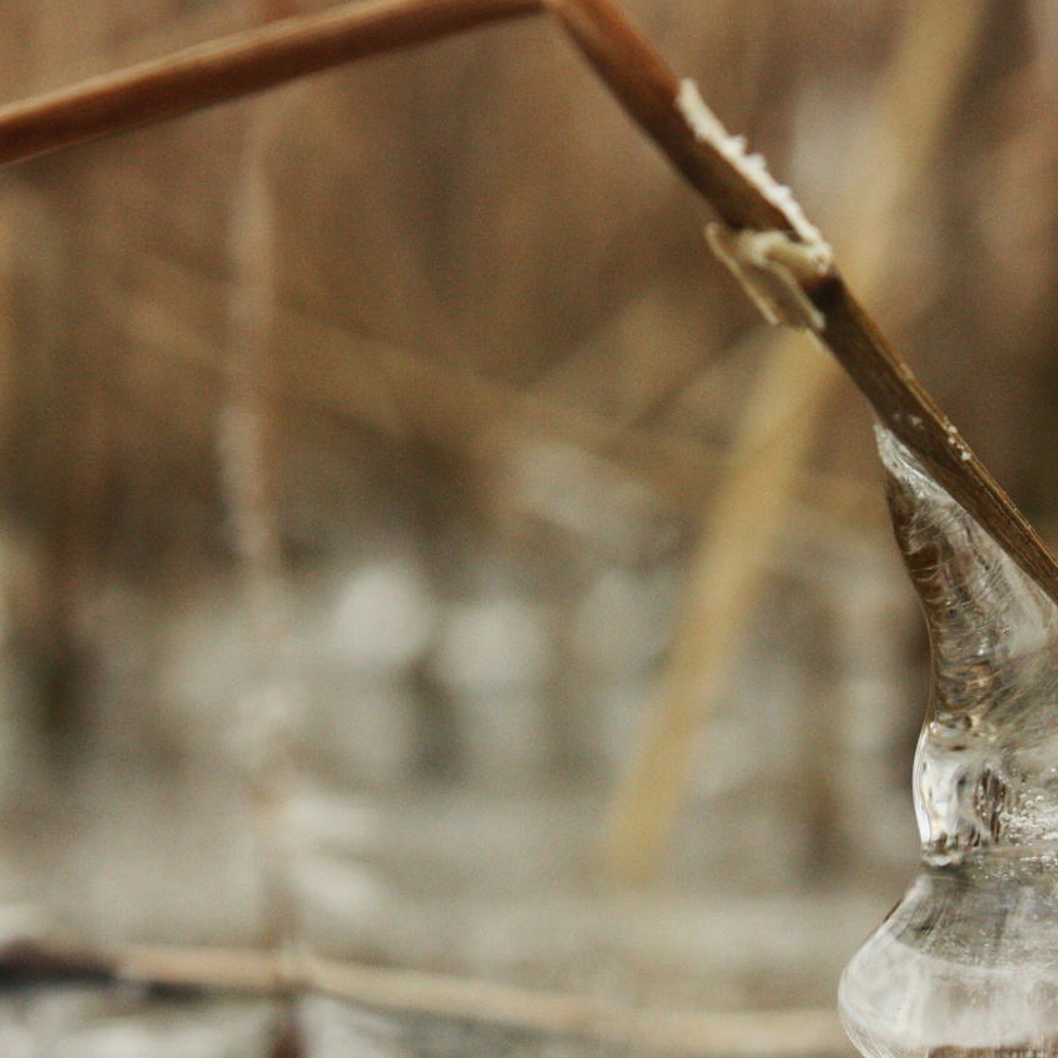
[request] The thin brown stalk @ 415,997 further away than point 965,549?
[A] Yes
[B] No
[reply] A
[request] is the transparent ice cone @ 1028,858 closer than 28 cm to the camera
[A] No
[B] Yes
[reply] B
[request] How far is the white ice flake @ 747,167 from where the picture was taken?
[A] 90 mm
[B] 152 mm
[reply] B
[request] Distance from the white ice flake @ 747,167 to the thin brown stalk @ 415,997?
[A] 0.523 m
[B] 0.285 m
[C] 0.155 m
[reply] C
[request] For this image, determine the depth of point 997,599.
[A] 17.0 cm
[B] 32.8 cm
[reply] A
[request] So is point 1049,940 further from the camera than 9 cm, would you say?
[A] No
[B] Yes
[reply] B
